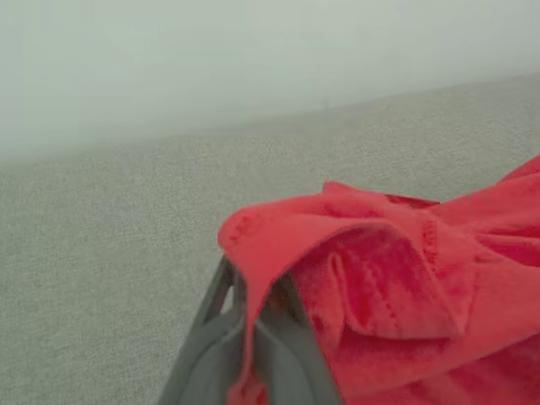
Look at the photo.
[request] Which of pixel 406,91 or pixel 96,116 is the shorter distance from the camera? Reply in plain English.
[reply] It looks like pixel 96,116 is nearer.
[request] Which of pixel 149,36 or pixel 169,190 is the shorter distance from the camera? Reply in plain English.
[reply] It looks like pixel 169,190 is nearer.
[request] Which of pixel 238,89 or pixel 419,155 is the shorter distance from the camera? Reply in plain English.
[reply] It looks like pixel 419,155 is nearer.
[request] Pixel 506,138 closer than 0.2 metres to the lens? Write 1 for yes and 0 for no.
[reply] 0
[request] Tell me how far it is between pixel 149,36 and pixel 169,190. Reply in plain English.
[reply] Straight line: 0.22 metres.
